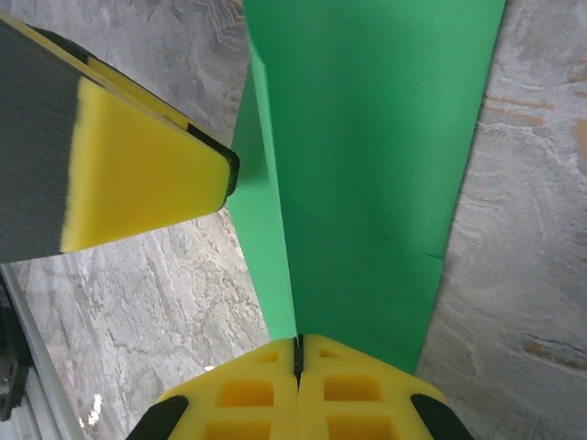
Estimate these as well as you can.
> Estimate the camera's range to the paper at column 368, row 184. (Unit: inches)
4.0 inches.
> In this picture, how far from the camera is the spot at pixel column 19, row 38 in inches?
2.6 inches.
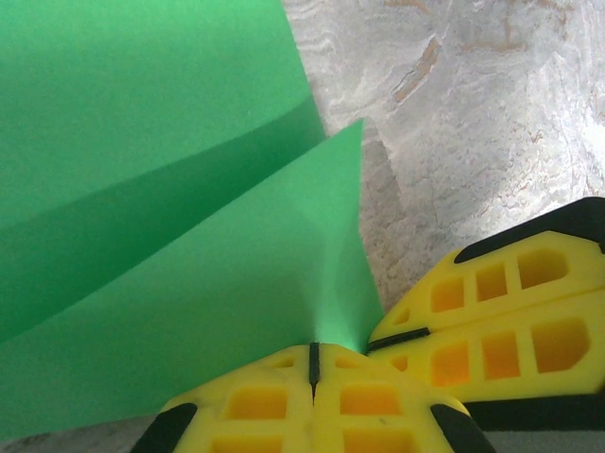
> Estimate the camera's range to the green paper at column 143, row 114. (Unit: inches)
2.3 inches.
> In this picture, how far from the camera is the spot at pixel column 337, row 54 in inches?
3.2 inches.
